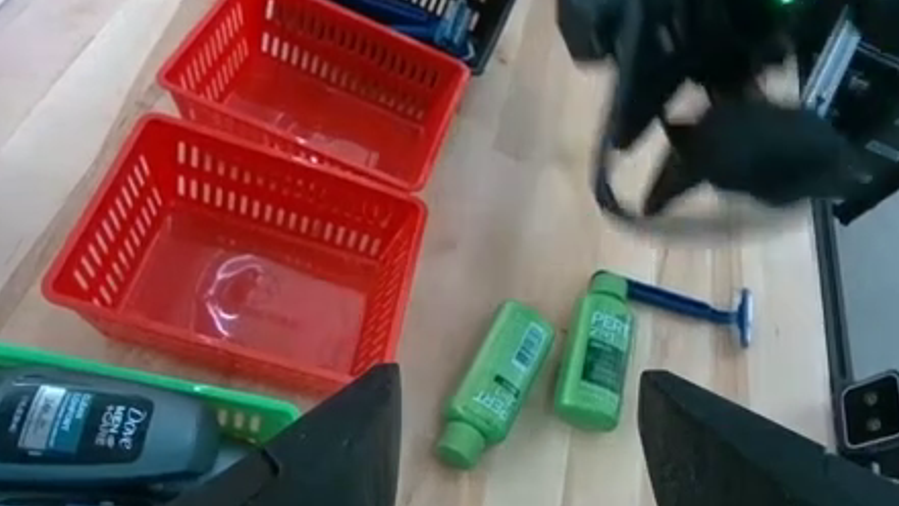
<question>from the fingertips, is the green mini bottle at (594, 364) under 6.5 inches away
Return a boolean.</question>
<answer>false</answer>
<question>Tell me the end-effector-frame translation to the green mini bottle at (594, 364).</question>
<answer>2.5 inches to the right / 4.7 inches down / 9.5 inches forward</answer>
